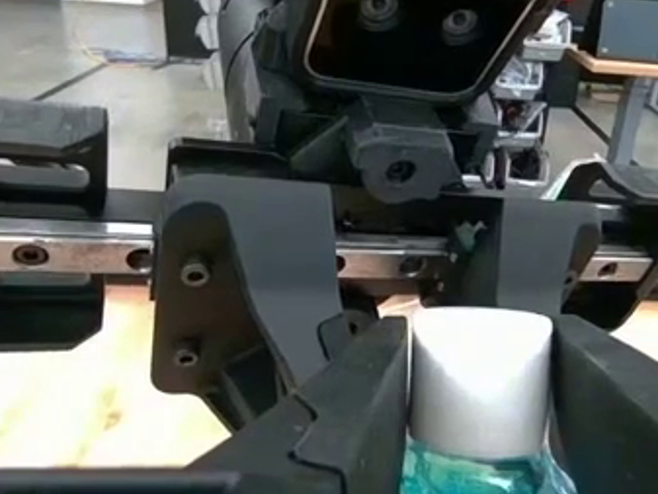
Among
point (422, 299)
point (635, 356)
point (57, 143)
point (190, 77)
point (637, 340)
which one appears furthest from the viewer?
point (190, 77)

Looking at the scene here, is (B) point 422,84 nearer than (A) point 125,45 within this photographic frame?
Yes

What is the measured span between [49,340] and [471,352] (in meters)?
0.10

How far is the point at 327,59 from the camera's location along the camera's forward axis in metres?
0.14

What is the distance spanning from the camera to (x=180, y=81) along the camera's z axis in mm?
4402

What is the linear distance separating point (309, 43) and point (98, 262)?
0.205 ft

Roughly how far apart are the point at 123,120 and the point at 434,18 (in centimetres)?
373.7

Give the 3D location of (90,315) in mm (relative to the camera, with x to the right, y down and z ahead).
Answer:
(-55, 16, 156)

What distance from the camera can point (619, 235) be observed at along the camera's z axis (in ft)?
0.55

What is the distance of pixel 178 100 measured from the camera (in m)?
3.97

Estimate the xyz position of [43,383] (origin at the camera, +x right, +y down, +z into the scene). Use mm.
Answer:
(-181, 88, 435)

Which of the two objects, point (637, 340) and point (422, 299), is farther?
point (637, 340)

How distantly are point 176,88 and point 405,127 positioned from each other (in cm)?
429.1

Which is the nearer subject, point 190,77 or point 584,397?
point 584,397

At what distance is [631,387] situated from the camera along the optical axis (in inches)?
2.85

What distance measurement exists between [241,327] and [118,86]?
439.2cm

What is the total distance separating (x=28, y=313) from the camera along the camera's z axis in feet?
0.50

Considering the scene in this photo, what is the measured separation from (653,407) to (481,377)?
0.03 meters

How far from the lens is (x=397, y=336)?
9.4 centimetres

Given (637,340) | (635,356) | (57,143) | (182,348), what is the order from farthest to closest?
(637,340) > (182,348) > (57,143) > (635,356)

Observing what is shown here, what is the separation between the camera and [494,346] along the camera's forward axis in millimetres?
94

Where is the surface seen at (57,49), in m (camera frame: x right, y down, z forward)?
(-1.830, -1.351, 4.547)

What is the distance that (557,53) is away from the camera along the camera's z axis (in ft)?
6.24
